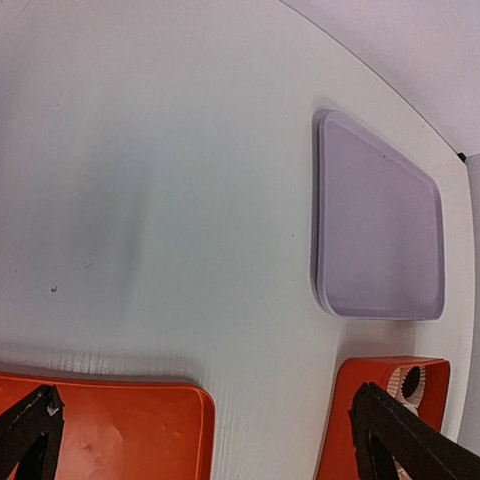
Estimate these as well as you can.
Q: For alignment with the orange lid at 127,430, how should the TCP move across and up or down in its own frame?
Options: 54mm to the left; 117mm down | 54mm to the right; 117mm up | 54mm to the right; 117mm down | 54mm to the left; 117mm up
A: 54mm to the left; 117mm down
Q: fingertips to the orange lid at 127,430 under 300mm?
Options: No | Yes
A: Yes
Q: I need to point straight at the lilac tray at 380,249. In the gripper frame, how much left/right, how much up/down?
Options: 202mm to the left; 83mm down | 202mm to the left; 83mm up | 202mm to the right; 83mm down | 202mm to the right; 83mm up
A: 202mm to the right; 83mm down
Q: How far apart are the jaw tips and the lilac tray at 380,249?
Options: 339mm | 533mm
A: 339mm
